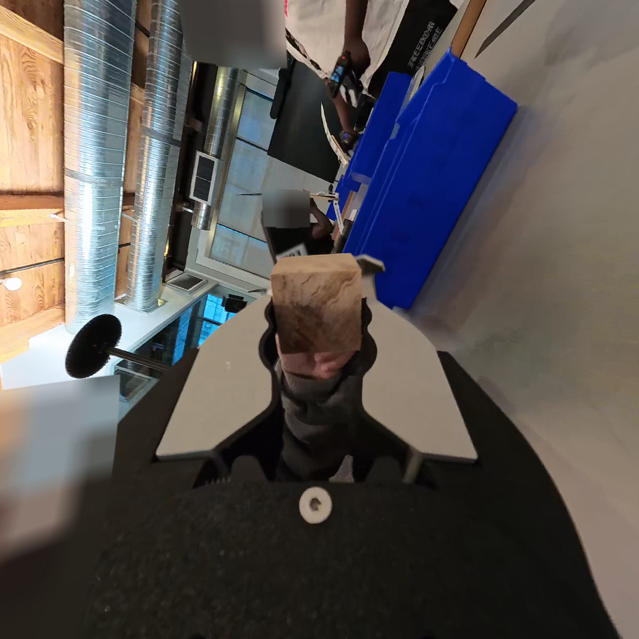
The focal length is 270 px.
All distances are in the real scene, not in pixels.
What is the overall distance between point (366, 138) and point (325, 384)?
829 mm

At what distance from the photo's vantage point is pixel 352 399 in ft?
1.32

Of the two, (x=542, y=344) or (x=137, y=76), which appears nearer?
(x=542, y=344)

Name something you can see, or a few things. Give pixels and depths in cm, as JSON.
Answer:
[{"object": "cube", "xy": [316, 308], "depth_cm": 11.7}, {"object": "person", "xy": [321, 34], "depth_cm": 98.3}]

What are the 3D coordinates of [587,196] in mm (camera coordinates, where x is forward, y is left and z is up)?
(187, -186, 86)

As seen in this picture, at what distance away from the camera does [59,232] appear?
9.548 ft

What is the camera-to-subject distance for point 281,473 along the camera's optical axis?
51.2cm

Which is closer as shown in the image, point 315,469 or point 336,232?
point 315,469

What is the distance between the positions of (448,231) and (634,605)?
339 mm

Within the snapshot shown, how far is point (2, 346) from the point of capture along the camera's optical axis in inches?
102.10

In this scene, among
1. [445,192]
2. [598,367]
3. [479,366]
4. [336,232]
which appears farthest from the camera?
[336,232]

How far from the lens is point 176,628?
0.120 ft

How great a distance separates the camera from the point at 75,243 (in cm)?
252.0

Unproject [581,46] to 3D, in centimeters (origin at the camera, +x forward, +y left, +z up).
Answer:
(24.5, -24.0, 24.9)

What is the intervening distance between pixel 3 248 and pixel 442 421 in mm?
3816

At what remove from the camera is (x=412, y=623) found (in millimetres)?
37

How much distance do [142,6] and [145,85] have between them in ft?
2.78

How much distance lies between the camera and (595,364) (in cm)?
14.6
